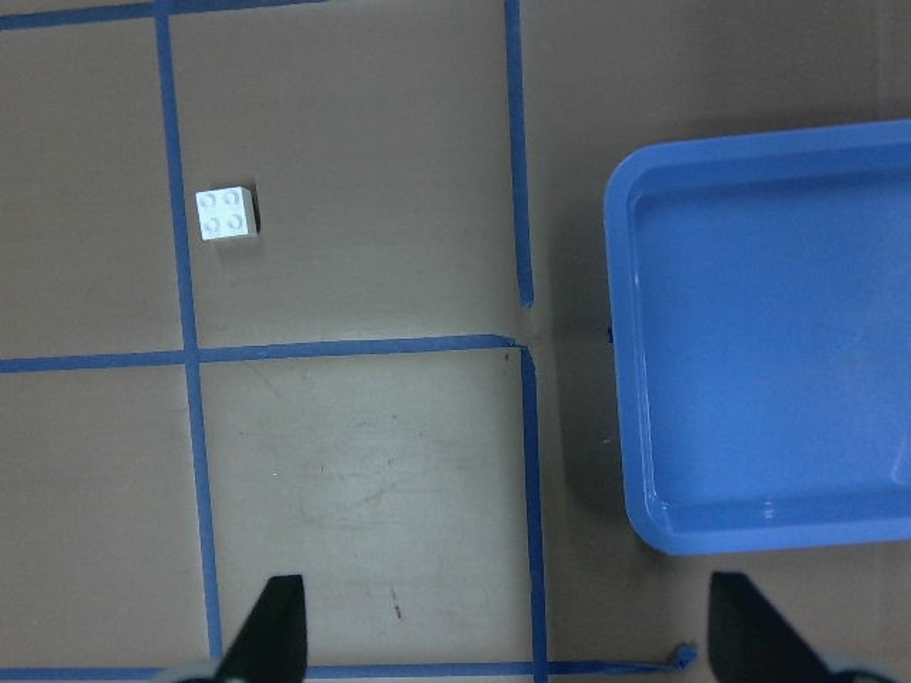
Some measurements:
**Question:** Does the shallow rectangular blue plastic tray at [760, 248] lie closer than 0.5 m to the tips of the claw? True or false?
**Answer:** True.

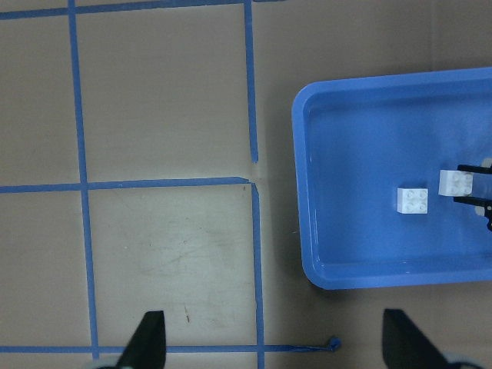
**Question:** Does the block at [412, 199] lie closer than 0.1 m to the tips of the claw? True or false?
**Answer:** False.

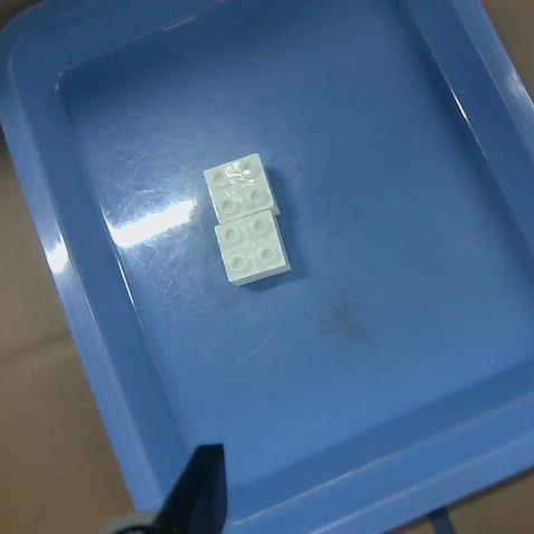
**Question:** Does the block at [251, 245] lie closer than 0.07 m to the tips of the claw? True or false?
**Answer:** False.

